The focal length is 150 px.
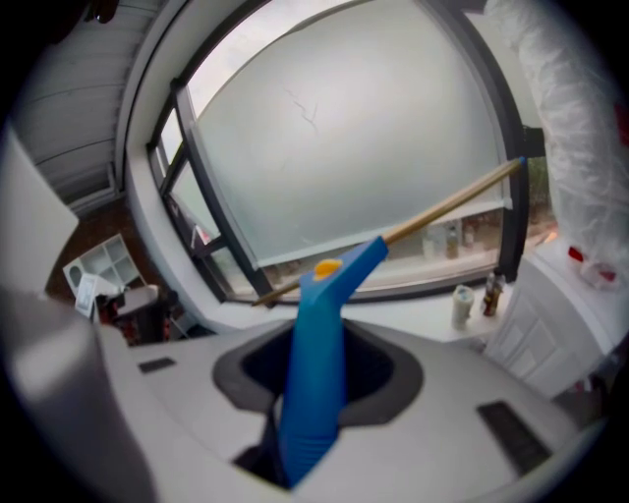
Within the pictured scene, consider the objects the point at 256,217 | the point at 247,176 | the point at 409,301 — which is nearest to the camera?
the point at 409,301

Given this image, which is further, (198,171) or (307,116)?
(198,171)

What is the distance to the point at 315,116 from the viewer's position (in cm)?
55.2

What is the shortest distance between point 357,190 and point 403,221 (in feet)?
0.876

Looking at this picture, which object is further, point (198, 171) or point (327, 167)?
point (198, 171)

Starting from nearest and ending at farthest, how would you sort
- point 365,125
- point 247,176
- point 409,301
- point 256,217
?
point 365,125 < point 409,301 < point 247,176 < point 256,217

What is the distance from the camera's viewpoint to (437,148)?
0.448 metres

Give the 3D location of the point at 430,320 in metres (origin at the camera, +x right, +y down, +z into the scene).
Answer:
(0.537, 0.348, 0.556)

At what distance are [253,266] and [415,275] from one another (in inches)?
44.92

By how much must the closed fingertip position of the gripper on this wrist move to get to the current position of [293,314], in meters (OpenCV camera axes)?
(-0.168, 0.435, 0.898)

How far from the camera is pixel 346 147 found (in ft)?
1.910

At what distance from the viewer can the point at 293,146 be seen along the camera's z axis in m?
0.653

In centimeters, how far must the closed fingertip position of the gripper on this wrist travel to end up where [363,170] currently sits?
67.3

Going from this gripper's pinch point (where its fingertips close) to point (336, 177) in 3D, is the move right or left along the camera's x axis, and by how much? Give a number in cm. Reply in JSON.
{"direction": "right", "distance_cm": 9.7}

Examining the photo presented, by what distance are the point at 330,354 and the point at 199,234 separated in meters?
2.047

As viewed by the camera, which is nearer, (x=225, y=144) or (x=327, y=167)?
(x=327, y=167)

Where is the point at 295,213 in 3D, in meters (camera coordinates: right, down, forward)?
(-0.127, -0.193, 0.823)

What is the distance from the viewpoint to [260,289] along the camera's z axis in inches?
44.37

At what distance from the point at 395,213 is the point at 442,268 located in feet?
1.576

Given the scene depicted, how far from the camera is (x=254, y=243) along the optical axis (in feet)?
3.446

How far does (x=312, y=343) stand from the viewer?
3.25 inches

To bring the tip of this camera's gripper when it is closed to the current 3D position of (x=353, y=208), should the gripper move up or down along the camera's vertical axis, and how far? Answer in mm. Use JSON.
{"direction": "up", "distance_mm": 243}

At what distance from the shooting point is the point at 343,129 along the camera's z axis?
1.793 feet

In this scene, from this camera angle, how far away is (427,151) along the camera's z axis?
47.2cm

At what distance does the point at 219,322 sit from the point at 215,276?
59.9cm

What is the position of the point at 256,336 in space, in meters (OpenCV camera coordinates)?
(-0.036, 0.052, 0.075)

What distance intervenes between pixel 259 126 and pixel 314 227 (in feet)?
2.147
